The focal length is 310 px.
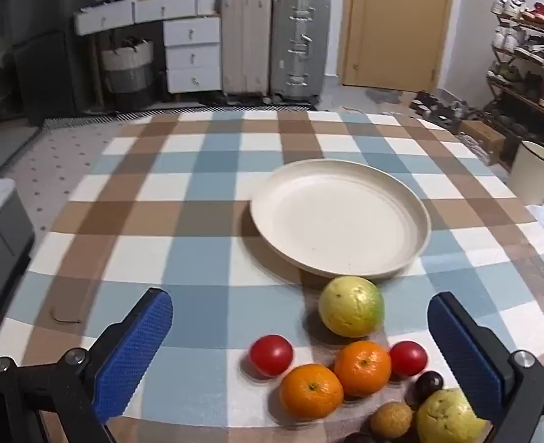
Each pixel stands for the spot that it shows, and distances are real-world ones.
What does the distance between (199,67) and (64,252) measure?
6.098 ft

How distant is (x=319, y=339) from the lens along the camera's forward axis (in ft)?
0.796

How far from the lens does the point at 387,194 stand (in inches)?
15.09

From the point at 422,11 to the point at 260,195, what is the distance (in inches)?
107.68

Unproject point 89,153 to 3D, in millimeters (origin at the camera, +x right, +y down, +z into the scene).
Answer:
(-1047, -366, 1497)

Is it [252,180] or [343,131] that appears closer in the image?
[252,180]

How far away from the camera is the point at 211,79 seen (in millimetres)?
1886

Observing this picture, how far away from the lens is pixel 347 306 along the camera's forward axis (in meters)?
0.220

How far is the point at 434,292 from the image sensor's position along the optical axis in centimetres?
27.4

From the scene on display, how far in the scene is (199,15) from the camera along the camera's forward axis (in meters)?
1.597

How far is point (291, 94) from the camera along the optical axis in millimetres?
1922

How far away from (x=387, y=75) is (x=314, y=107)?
101.8cm

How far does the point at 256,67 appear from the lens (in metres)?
1.830

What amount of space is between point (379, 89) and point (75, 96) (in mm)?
2555

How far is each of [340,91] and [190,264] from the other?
2.362 metres

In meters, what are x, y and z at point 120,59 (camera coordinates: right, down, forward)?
(-1.051, -1.064, 1.680)

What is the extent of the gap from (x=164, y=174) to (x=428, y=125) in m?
0.574

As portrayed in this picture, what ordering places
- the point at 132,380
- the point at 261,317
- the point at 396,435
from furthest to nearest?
the point at 261,317
the point at 396,435
the point at 132,380

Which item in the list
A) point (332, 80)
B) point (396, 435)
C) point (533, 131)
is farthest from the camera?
point (332, 80)

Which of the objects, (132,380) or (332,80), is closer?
(132,380)

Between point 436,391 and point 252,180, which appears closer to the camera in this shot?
point 436,391

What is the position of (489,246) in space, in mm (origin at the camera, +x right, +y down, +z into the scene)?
(276, 37, 319)

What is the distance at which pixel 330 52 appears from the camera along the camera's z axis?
2.264m
